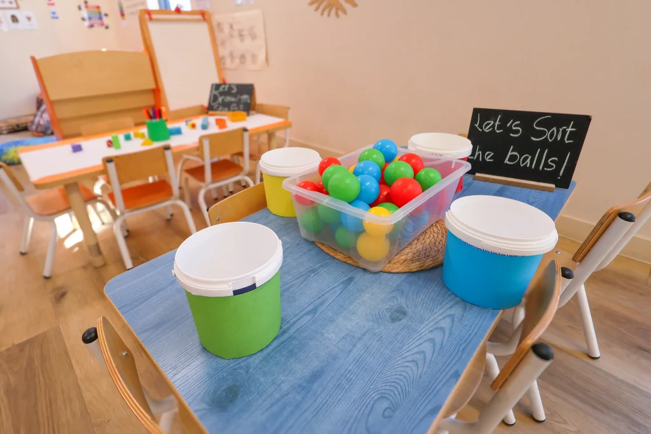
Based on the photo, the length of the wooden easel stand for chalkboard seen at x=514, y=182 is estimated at 23.8 centimetres.
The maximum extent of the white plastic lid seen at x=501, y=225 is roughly 21.4 centimetres.
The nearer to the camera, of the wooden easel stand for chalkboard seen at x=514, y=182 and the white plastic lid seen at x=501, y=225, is the white plastic lid.
